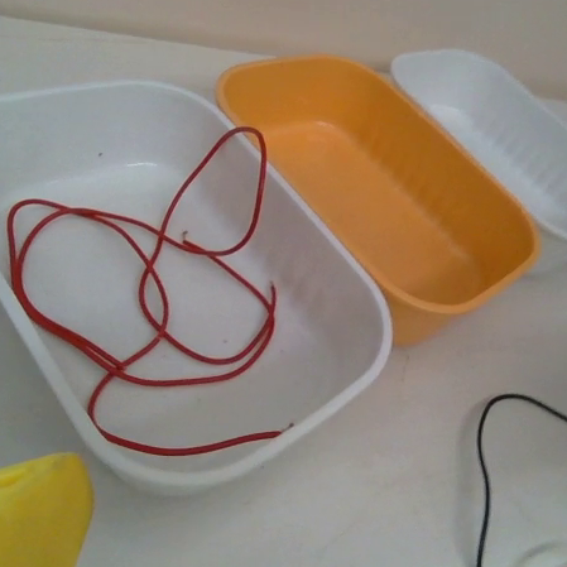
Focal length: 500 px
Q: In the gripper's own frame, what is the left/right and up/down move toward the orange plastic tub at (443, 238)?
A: The gripper should go 9.2 cm to the right and 6.7 cm down.
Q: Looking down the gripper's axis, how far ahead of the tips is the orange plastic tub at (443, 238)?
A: Looks like 33.0 cm.
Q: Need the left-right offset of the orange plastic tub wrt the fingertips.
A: Roughly 9.2 cm to the right.
